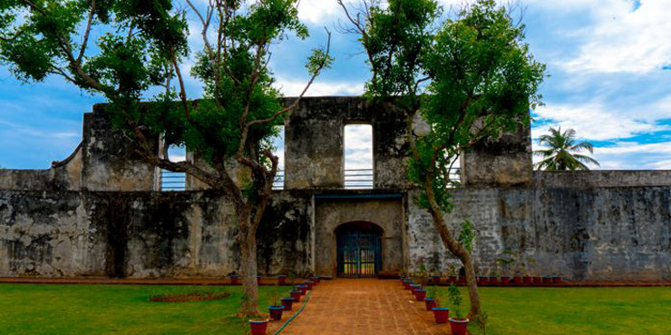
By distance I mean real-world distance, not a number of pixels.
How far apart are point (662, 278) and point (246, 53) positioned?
1303 cm

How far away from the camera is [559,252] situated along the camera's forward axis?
564 inches

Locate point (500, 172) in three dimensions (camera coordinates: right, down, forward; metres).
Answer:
(5.09, 0.17, 15.54)

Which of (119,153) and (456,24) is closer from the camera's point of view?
(456,24)

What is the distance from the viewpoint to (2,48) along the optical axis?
25.8ft

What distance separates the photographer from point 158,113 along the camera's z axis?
8867 mm

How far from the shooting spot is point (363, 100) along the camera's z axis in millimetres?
15812

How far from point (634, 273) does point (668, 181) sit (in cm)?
554

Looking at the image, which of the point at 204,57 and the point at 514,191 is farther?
the point at 514,191

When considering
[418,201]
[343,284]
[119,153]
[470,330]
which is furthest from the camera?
[119,153]

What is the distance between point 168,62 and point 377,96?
3.88m

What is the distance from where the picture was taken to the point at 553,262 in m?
14.3

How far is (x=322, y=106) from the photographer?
15.9m

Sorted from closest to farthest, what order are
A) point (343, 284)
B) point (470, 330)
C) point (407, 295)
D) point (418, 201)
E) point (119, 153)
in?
point (470, 330)
point (418, 201)
point (407, 295)
point (343, 284)
point (119, 153)

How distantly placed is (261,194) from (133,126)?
237 cm

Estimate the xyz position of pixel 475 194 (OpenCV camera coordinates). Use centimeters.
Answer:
(407, 79, 1466)

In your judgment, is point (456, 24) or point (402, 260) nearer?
point (456, 24)

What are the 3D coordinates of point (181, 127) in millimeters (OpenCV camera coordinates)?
(-2756, -715, 9055)

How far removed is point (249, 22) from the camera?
8.44 m

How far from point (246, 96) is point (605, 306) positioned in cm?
757

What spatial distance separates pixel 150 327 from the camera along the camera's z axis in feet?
23.7

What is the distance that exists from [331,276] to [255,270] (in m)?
6.66

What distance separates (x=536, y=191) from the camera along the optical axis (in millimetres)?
14570
